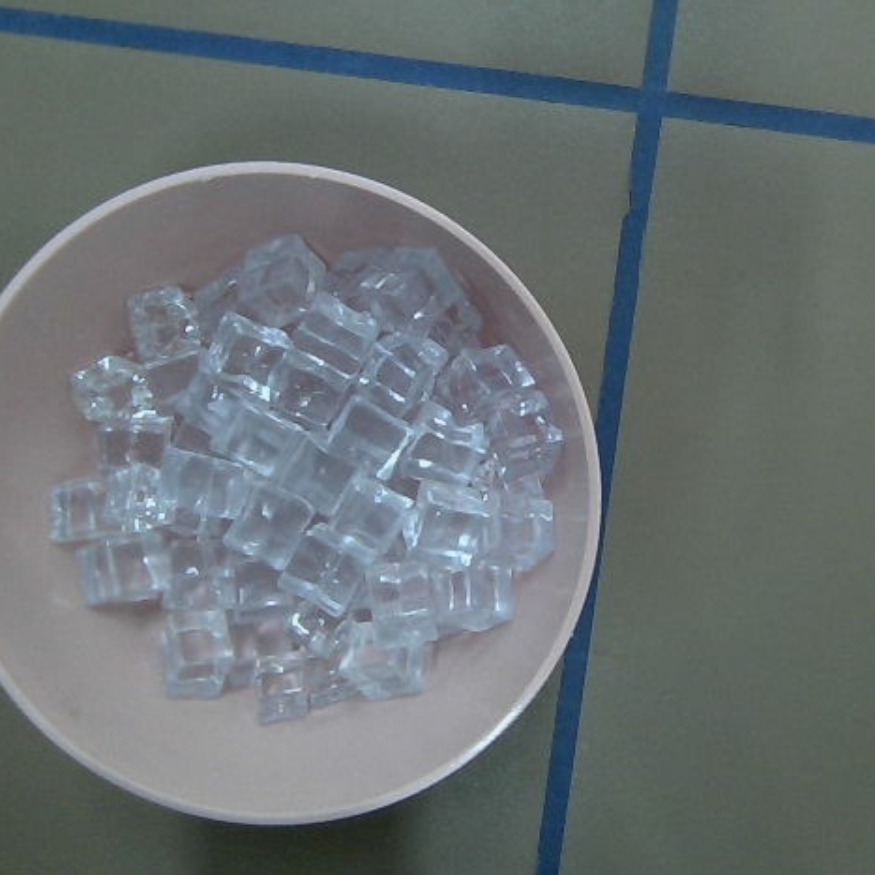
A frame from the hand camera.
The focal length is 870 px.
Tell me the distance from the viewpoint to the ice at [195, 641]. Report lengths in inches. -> Approximately 12.4in.
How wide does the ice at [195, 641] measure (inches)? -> Around 1.0in across.
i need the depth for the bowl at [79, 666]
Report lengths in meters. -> Its depth is about 0.293m.
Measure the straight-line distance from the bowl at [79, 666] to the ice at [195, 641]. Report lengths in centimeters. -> That's roughly 3.8cm.
